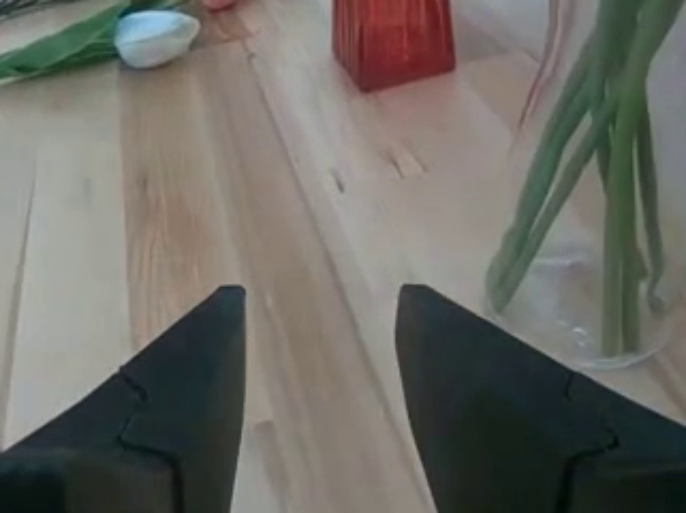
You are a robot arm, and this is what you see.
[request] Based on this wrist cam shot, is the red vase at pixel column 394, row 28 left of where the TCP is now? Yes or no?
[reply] no
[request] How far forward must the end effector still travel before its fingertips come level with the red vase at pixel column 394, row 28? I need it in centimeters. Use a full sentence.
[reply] Along the gripper's pointing direction, the red vase at pixel column 394, row 28 lies ahead of the fingertips by 25.0 cm.
